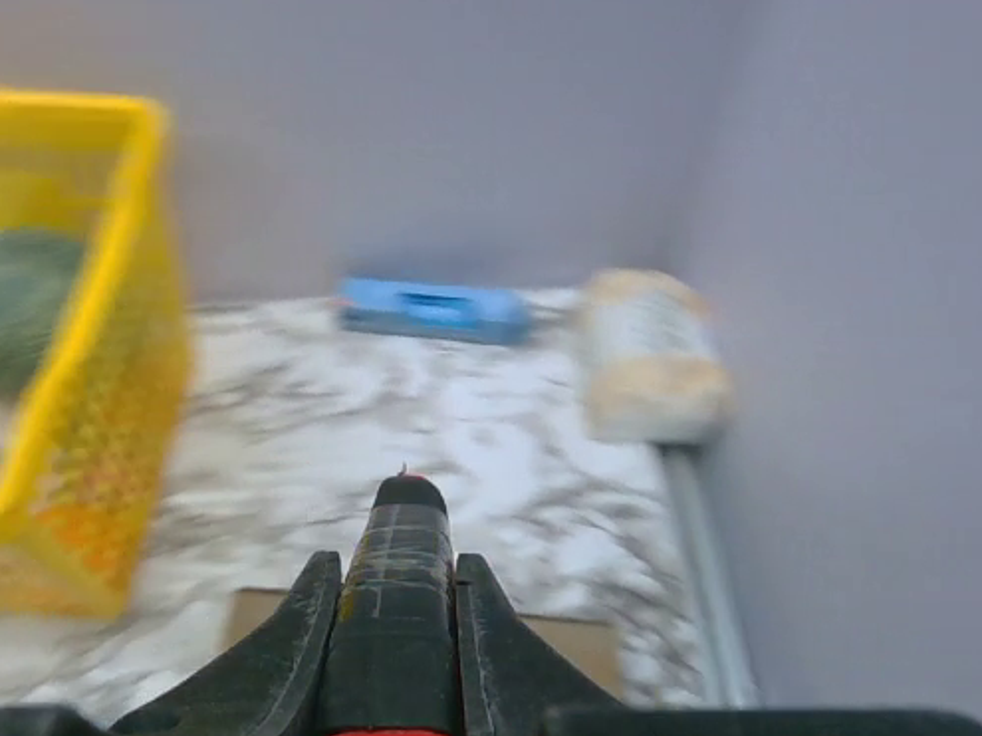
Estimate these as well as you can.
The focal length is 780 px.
Is the blue carton at [465, 314] more than 3 centimetres wide, edge to edge?
a: Yes
b: No
=> a
From end to end, how long is the blue carton at [465, 314]?
a: 30.1 centimetres
b: 16.6 centimetres
c: 5.1 centimetres
d: 9.2 centimetres
=> b
how far away is the blue carton at [465, 314] from the camera in this shot
a: 114.6 centimetres
b: 69.7 centimetres
=> b
